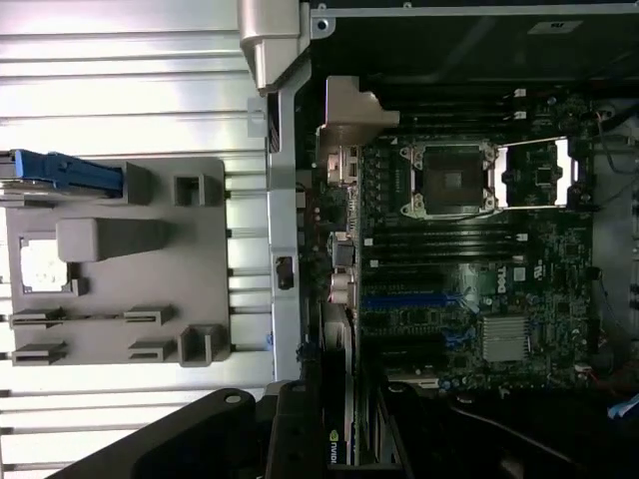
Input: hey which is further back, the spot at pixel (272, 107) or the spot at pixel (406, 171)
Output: the spot at pixel (406, 171)
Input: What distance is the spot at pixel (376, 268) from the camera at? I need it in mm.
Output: 383 millimeters
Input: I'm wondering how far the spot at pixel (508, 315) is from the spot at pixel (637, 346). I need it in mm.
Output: 143 millimeters
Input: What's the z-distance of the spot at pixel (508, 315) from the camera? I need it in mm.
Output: 386 millimeters
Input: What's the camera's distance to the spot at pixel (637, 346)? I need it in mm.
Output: 398 millimeters
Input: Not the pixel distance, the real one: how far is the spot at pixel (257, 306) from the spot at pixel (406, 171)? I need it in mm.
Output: 202 millimeters
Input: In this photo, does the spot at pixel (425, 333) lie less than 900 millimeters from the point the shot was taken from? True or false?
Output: true
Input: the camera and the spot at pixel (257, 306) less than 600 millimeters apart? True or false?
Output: true
